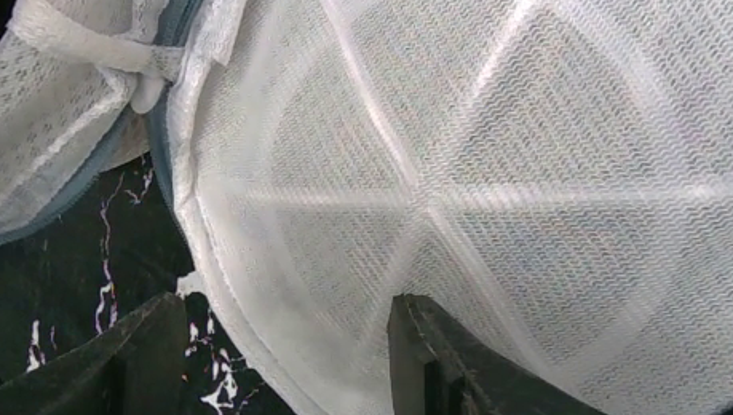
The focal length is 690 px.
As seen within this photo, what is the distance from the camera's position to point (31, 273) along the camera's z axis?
0.265m

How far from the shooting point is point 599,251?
135 mm

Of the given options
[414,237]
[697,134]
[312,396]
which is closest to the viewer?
[697,134]

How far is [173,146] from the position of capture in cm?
17.2

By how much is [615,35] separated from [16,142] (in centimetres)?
12.4

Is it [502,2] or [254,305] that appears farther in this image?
[254,305]

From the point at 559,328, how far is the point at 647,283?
0.019 m

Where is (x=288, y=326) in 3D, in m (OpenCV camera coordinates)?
(-0.020, 0.030, 0.175)

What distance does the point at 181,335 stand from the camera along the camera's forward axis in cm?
14.2

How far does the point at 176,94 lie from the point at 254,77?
2.0 cm

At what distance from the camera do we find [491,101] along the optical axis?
0.455 feet

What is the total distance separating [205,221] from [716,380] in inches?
4.77

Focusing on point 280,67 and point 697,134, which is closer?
point 697,134

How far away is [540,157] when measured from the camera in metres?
0.136

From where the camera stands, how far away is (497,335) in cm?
14.6

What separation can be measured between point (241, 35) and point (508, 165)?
70mm

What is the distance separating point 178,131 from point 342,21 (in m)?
0.050

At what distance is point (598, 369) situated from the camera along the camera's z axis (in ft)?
0.455

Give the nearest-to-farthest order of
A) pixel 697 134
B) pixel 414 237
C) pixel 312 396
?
pixel 697 134 < pixel 414 237 < pixel 312 396

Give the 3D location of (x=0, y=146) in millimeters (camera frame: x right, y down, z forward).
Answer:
(-80, -13, 146)

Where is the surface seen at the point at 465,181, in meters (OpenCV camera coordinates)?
(0.020, -0.005, 0.143)

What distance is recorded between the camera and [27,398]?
0.082m
